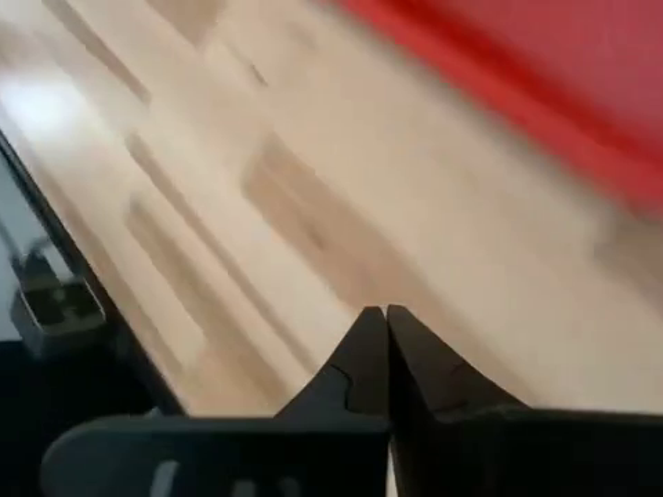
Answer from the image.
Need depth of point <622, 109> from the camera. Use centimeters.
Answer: about 15.0 centimeters
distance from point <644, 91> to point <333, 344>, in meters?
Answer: about 0.162 meters
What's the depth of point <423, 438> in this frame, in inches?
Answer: about 2.7 inches
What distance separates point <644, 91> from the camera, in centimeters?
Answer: about 14.6 centimeters
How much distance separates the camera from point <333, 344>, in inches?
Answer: about 8.8 inches
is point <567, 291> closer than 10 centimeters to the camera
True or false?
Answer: false
